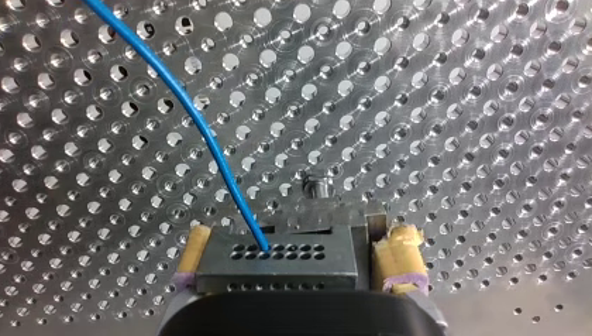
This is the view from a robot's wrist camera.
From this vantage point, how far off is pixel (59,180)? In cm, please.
The depth is 25.8 cm.
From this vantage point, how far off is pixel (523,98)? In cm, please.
The depth is 23.6 cm.
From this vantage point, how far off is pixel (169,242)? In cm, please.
The depth is 27.8 cm.
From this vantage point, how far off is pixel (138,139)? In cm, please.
The depth is 25.0 cm.
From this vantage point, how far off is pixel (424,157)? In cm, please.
The depth is 25.3 cm.
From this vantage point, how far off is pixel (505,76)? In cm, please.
The depth is 23.1 cm.
